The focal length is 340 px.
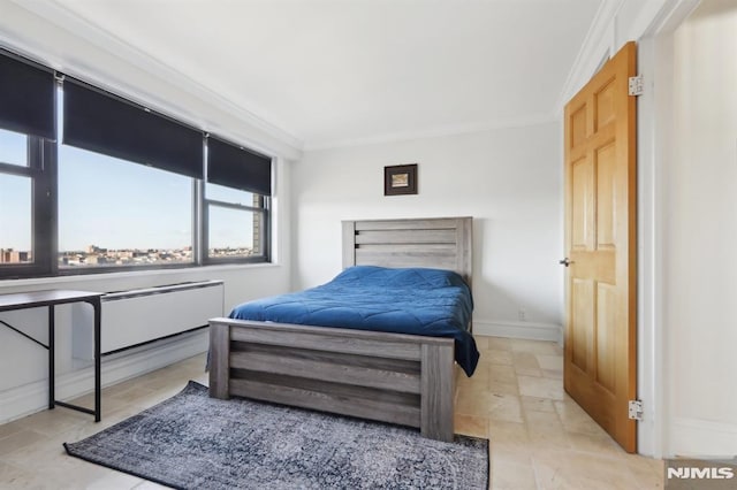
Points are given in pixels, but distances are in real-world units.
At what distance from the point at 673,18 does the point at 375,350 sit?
6.33 feet

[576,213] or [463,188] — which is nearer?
[576,213]

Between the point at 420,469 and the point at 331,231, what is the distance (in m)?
3.06

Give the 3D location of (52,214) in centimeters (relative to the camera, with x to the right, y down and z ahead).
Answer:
(-193, -19, 205)

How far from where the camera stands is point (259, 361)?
1.97 meters

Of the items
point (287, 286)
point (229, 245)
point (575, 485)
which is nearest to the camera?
point (575, 485)

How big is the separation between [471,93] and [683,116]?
5.40 feet

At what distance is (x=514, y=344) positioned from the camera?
10.6 ft

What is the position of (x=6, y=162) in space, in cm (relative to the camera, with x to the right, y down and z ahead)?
(-201, -46, 187)

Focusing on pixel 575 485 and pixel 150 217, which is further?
pixel 150 217

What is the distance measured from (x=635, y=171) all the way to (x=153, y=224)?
10.7ft

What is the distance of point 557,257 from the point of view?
335 centimetres

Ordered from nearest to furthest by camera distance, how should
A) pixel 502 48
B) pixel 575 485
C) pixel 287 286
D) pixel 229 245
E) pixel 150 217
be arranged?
pixel 575 485 → pixel 502 48 → pixel 150 217 → pixel 229 245 → pixel 287 286

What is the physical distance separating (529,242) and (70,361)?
3.84 m

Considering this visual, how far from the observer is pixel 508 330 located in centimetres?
349

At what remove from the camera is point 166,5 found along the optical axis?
5.98 ft

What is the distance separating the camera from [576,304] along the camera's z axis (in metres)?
2.10

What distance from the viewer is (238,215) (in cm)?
375

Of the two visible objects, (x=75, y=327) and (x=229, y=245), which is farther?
(x=229, y=245)

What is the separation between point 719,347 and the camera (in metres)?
1.52

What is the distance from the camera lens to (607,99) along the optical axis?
1765mm

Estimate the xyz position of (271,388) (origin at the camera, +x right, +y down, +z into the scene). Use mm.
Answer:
(-567, 836, 1957)

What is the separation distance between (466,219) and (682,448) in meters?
2.38
